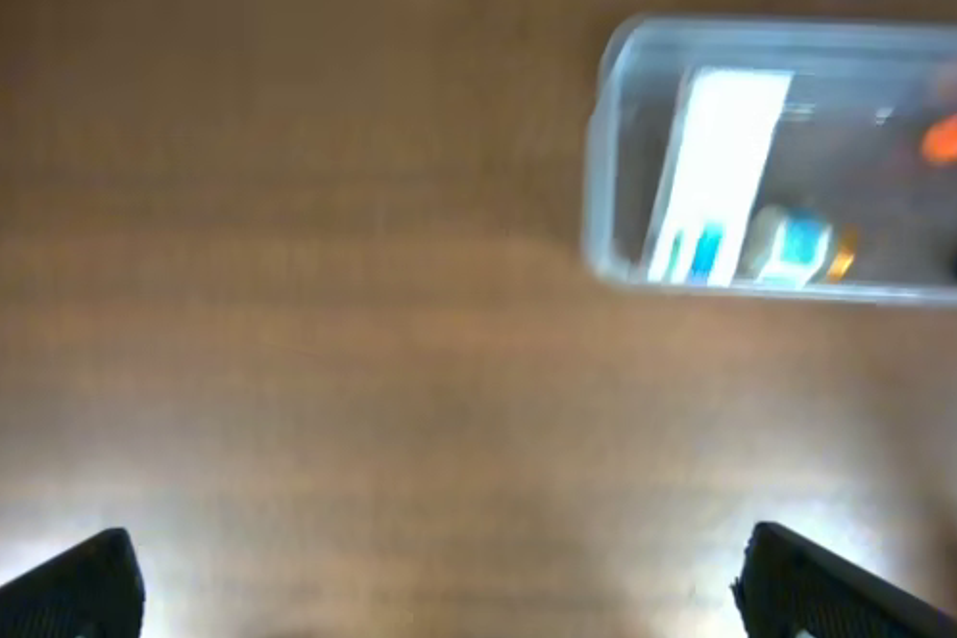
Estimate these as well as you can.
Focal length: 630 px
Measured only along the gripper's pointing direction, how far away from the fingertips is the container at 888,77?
30.7 centimeters
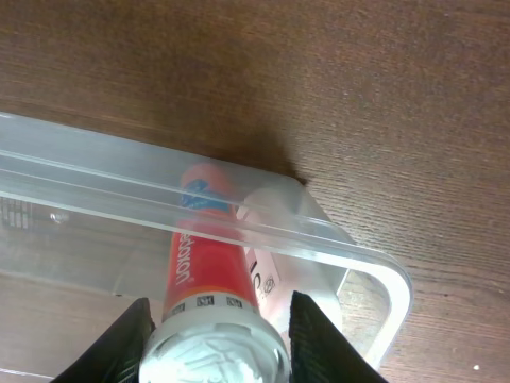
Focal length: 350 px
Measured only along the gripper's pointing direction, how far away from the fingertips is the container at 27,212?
12.0 centimeters
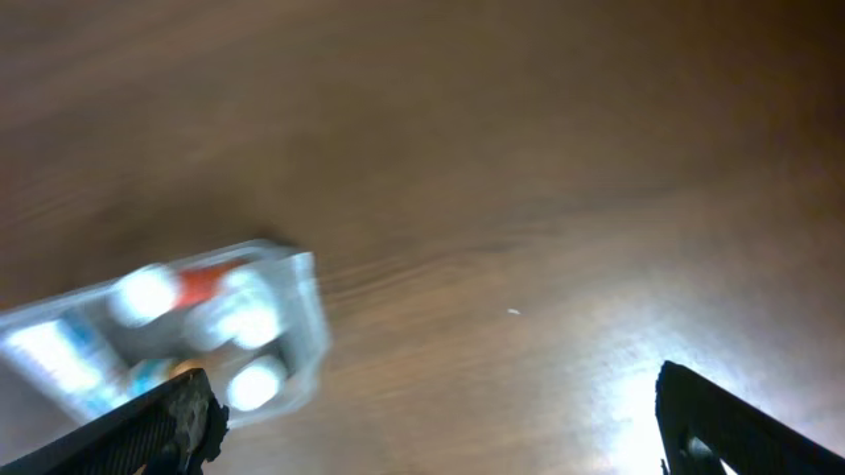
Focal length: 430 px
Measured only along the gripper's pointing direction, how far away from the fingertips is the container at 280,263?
25.1 centimeters
